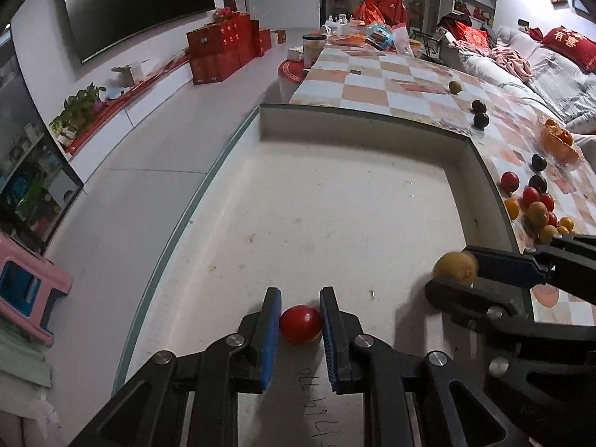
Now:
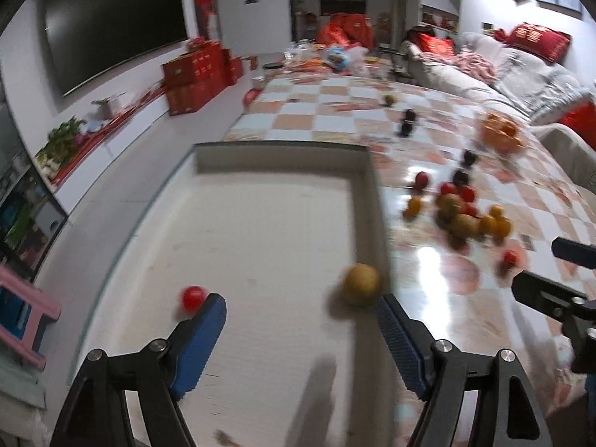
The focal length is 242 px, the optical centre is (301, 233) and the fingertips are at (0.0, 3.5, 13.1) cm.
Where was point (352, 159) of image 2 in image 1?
[447, 146]
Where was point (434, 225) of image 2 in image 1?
[524, 231]
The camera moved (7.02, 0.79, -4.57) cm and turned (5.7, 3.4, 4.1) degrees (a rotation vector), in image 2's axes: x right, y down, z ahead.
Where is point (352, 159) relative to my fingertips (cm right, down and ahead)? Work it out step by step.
In image 1: (447, 146)
Lens distortion: too large to triangulate
Depth ≈ 25.1 cm
Right of the camera ≈ 5.6 cm
Down from the camera ≈ -8.1 cm
Offset = (right, down, depth) - fingertips = (5.6, -8.1, 25.1) - (0.0, 3.5, 13.1) = (5.6, -11.6, 12.0) cm
Between the fingers? no
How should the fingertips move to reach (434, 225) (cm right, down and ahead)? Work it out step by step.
In image 1: (524, 231)
Lens distortion: too large to triangulate
Depth ≈ 21.4 cm
Right of the camera ≈ 13.2 cm
Down from the camera ≈ -0.8 cm
Offset = (right, down, depth) - fingertips = (13.2, -0.8, 21.4) - (0.0, 3.5, 13.1) = (13.2, -4.3, 8.3) cm
Between the fingers? no
